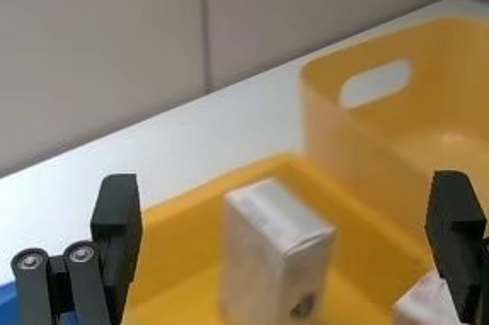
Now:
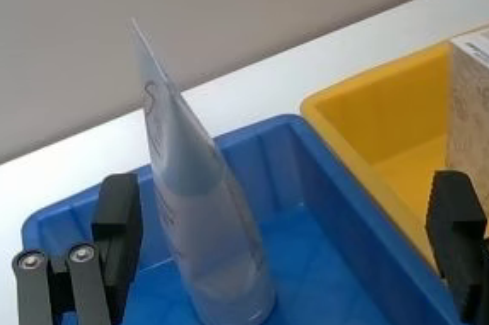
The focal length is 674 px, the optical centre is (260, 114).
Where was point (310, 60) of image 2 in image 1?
[77, 174]
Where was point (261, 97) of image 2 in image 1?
[23, 220]
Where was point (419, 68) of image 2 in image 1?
[193, 209]
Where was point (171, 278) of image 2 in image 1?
out of view
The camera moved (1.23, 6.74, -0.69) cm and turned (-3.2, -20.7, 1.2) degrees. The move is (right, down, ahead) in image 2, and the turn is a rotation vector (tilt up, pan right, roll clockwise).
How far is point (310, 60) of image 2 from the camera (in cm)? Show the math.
In image 1: (77, 174)
Lens distortion: small
With the camera's turn undone = (77, 174) rotated by (3.2, 20.7, -1.2) degrees = (326, 136)
Parallax in y = 136 − 60 = 76 px
Pixels from centre = 136 − 114 = 22 px
Depth = (focal length × move down − pixels from centre × move ahead) / parallax = (674 × 6.74 − 22 × (-0.69)) / 76 = (4542.76 − (-15.18)) / 76 = 4557.94 / 76 = 60.0 cm
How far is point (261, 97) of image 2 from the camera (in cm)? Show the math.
In image 1: (23, 220)
Lens distortion: small
With the camera's turn undone = (23, 220) rotated by (3.2, 20.7, -1.2) degrees = (278, 179)
Parallax in y = 179 − 97 = 82 px
Pixels from centre = 179 − 114 = 65 px
Depth = (focal length × move down − pixels from centre × move ahead) / parallax = (674 × 6.74 − 65 × (-0.69)) / 82 = (4542.76 − (-44.85)) / 82 = 4587.61 / 82 = 55.9 cm
